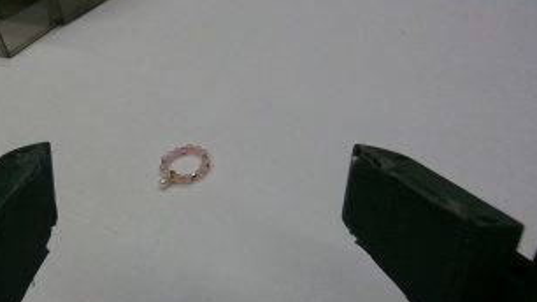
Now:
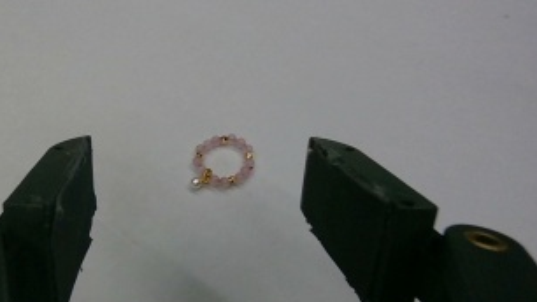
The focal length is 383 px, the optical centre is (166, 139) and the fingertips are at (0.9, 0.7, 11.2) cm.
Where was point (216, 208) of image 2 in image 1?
[182, 200]
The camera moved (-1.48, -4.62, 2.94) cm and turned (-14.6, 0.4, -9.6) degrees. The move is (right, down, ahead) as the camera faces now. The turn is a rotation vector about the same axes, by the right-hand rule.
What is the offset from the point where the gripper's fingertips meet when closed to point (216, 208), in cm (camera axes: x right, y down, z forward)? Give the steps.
Match in image 1: (182, 200)
Lens distortion: small
Without the rotation = (182, 200) rotated by (14.6, -0.4, 9.6) degrees = (177, 104)
Shift in y = 104 - 208 = -104 px
Pixels from centre = 104 - 139 = -35 px
Depth = (focal length * move down - pixels from centre * move ahead) / shift = (383 * (-4.62) - (-35) * 2.94) / (-104) = (-1769.46 - (-102.9)) / (-104) = -1666.56 / (-104) = 16.0 cm
Right of the camera = (x - centre x) * depth / focal length = (216 - 166) * 16.0 / 383 = 2.1 cm
Down from the camera = (y - centre y) * depth / focal length = (208 - 139) * 16.0 / 383 = 2.9 cm
Offset = (right, down, depth) - fingertips = (2.1, 2.9, 16.0) - (0.9, 0.7, 11.2) = (1.2, 2.2, 4.8) cm
Between the fingers? no
